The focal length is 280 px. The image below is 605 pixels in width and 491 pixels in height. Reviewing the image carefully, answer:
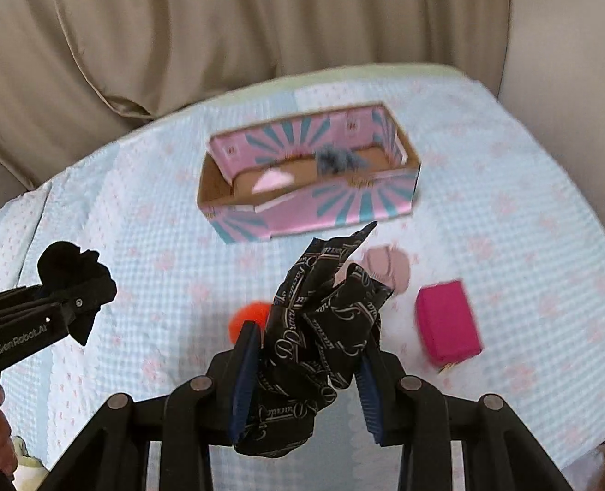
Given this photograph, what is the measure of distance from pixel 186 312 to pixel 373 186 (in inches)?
12.75

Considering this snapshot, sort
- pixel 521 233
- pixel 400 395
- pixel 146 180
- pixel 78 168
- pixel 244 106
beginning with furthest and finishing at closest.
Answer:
pixel 78 168 → pixel 244 106 → pixel 146 180 → pixel 521 233 → pixel 400 395

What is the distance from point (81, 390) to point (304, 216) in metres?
0.499

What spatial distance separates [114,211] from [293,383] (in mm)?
647

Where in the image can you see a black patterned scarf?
(321,334)

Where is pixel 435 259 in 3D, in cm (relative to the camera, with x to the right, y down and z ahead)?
(18.6, 1.8, 36.7)

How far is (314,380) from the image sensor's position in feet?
0.333

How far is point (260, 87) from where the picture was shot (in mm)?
714

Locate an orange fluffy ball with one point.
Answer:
(249, 317)

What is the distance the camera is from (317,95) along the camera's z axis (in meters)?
0.633

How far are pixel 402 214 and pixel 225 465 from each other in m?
0.433

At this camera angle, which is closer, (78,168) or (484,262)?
(484,262)

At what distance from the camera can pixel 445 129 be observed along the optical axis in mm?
503

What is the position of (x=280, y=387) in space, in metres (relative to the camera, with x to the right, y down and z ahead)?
(-0.009, 0.055, 0.100)

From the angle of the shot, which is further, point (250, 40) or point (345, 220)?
point (250, 40)

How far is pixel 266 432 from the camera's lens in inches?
3.61

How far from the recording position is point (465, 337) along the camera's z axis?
0.268 m

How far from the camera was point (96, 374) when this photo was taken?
355mm

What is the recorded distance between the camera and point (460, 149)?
0.466 metres
